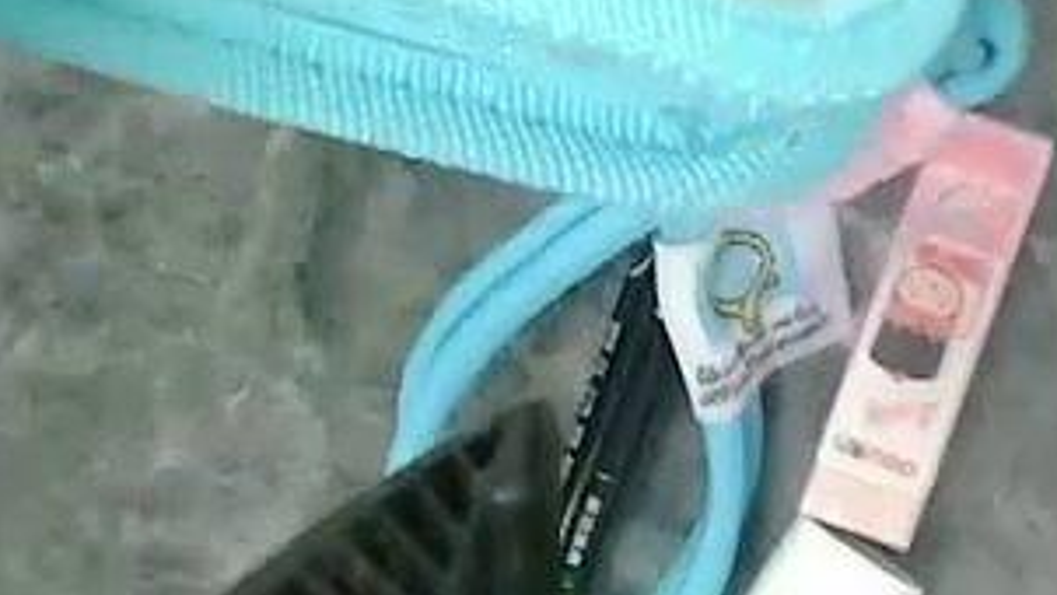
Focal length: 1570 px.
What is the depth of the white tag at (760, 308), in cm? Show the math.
Real size ≈ 2.7 cm
Edges: (670, 337), (846, 281)
Size in pixels = √((846 − 670)² + (337 − 281)²) = 185 px
Depth = focal length × real size / size in pixels = 1570 × 2.7 / 185 = 22.9 cm
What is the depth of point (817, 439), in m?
0.23
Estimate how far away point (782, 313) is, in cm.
22.6
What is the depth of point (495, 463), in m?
0.12
